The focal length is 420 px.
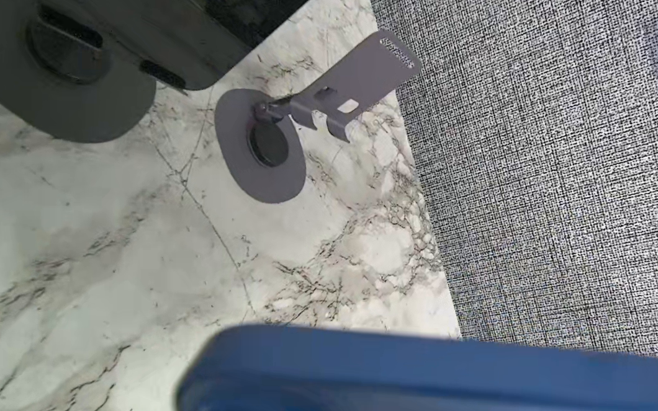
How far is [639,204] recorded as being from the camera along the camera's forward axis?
462mm

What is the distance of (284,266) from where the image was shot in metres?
0.326

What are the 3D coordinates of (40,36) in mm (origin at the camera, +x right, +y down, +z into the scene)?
(-126, -73, 235)

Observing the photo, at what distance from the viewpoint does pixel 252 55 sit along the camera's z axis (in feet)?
1.165

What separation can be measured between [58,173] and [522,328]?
1.864ft

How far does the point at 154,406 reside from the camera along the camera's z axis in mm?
235

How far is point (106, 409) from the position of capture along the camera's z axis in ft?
0.721

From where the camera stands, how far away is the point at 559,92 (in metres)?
0.502

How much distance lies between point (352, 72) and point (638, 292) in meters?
0.483

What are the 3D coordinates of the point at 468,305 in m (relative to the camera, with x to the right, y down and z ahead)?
(0.222, 0.148, 0.620)

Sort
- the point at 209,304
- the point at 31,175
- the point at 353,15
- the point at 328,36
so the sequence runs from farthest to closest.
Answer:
the point at 353,15
the point at 328,36
the point at 209,304
the point at 31,175

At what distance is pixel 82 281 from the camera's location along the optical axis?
0.744ft

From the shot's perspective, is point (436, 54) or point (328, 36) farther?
point (436, 54)

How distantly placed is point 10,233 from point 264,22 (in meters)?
0.134

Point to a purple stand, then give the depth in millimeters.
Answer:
[268, 145], 333 millimeters

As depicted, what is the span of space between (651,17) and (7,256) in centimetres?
60.8

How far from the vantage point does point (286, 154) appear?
0.345 metres

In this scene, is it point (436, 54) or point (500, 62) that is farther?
point (436, 54)
